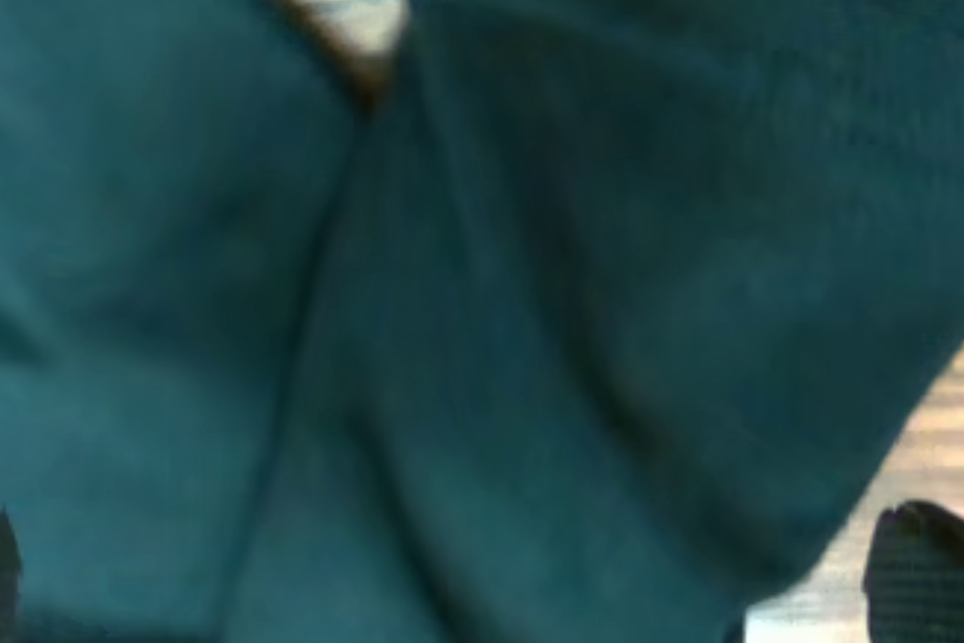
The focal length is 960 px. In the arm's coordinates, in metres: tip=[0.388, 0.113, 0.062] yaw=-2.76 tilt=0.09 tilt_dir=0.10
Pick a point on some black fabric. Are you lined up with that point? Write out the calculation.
Black fabric: pixel (420, 381)
Going straight down, the gripper lands at: (474, 262)
Gap right in the picture ≈ -0.009 m
Gap up in the picture ≈ -0.022 m
Picture right, in the arm's axes = (cos(yaw), sin(yaw)) = (cos(-2.76), sin(-2.76)) = (-0.928, -0.372)
Picture up, in the arm's axes = (-sin(yaw), cos(yaw)) = (0.372, -0.928)
Move = gap right · picture right + gap up · picture up = -0.009 · (-0.928, -0.372) + (-0.022) · (0.372, -0.928) = (0.000, 0.024) m
Goal = tip + move = (0.388, 0.113) + (0.000, 0.024) = (0.388, 0.137) m
Distance to move = √(0.000² + 0.024²) = 0.024 m
Lined up (within 0.02 m)? 0.024 ≥ 0.02, so no
